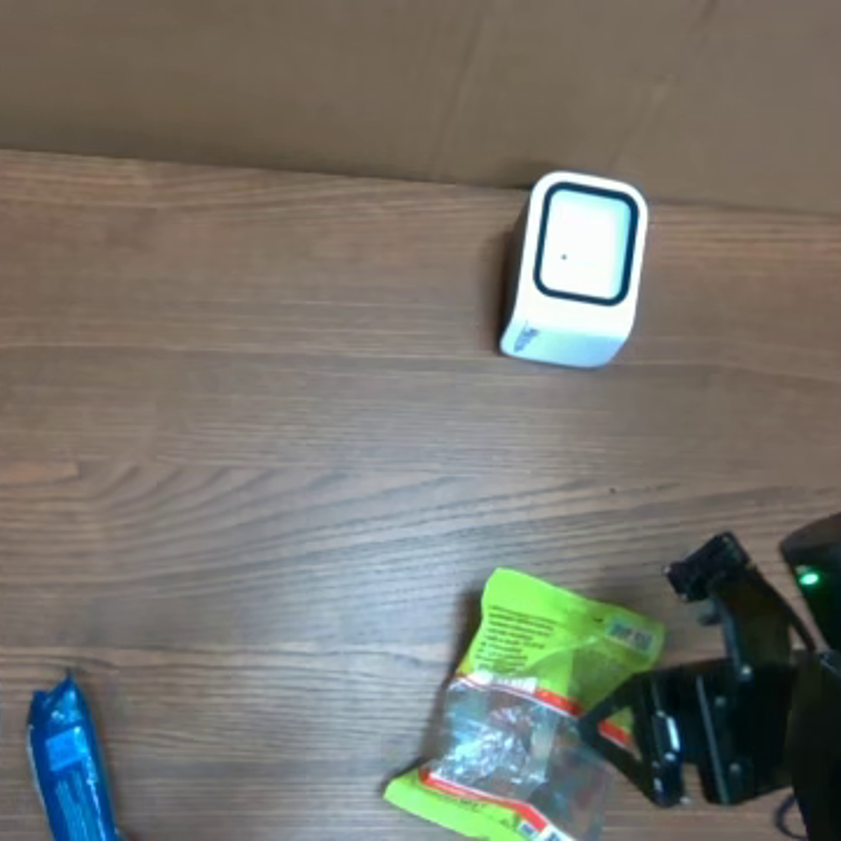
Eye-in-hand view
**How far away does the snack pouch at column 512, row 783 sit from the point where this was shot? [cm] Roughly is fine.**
Maybe 49 centimetres.

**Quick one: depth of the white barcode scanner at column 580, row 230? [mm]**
550 millimetres from the camera.

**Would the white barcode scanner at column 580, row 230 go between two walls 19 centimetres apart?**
yes

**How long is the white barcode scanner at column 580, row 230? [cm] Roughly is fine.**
That's around 14 centimetres.

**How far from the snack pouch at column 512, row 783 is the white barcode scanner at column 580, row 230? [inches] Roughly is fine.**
My estimate is 15 inches.

